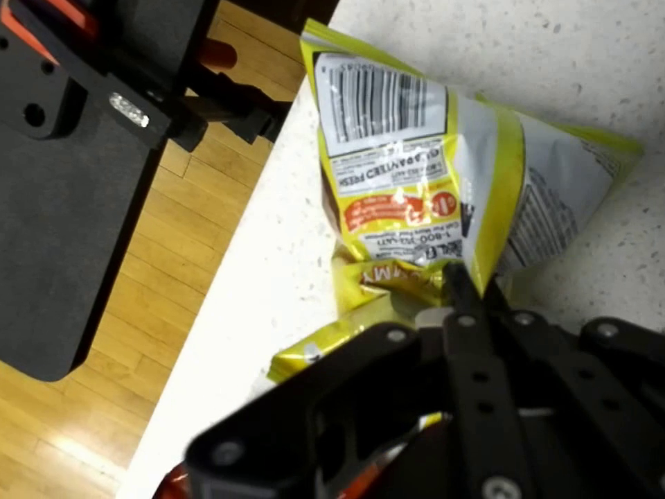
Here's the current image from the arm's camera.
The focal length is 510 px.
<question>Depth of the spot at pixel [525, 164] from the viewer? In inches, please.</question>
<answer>about 5.9 in</answer>
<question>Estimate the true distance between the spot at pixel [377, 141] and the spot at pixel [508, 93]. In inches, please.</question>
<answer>about 2.7 in</answer>
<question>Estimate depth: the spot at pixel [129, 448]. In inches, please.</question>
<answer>about 57.5 in</answer>
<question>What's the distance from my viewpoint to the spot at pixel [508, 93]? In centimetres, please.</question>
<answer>about 19.1 cm</answer>
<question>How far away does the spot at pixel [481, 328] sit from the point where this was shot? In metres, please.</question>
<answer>about 0.116 m</answer>
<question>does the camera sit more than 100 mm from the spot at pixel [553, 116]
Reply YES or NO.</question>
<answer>YES</answer>
